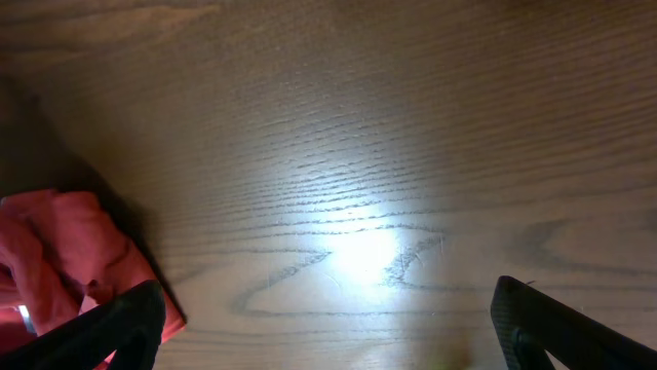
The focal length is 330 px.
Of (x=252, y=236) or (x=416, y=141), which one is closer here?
(x=416, y=141)

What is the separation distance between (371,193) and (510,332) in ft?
0.494

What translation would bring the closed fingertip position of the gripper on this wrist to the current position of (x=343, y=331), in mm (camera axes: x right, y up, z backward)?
(16, -92, -190)

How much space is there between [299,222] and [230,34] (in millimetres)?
136

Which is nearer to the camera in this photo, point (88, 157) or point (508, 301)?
point (508, 301)

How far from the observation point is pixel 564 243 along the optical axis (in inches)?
8.86

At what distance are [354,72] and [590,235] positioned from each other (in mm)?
191

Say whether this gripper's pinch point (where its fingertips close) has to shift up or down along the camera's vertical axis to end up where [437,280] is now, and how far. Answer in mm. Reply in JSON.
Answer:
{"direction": "down", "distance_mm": 38}

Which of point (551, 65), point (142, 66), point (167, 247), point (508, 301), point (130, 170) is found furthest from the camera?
point (167, 247)

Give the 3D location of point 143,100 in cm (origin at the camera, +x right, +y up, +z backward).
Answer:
(-12.8, 5.8, -23.2)

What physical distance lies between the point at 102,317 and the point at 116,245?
226mm

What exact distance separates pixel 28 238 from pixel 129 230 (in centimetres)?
6.4

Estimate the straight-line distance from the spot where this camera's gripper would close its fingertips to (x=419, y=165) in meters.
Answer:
0.148

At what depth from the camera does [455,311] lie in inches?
10.24

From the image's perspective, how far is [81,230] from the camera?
0.820 ft

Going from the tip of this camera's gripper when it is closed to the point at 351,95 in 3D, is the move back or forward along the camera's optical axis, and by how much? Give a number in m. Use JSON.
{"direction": "forward", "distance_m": 0.115}

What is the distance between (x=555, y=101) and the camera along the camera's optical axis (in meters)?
0.193

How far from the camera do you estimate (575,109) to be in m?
0.193

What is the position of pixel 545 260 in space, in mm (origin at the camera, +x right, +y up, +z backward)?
(155, -54, -232)

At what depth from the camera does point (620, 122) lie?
19.2cm

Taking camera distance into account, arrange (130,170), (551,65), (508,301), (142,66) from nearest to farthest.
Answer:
(508,301)
(551,65)
(142,66)
(130,170)

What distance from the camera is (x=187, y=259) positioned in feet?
0.922

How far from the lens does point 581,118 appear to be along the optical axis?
0.639ft

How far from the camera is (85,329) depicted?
0.217 feet

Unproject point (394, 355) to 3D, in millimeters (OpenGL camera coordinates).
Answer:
(60, -148, -286)

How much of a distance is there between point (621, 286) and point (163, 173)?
34.0 cm

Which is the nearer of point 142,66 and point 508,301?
point 508,301
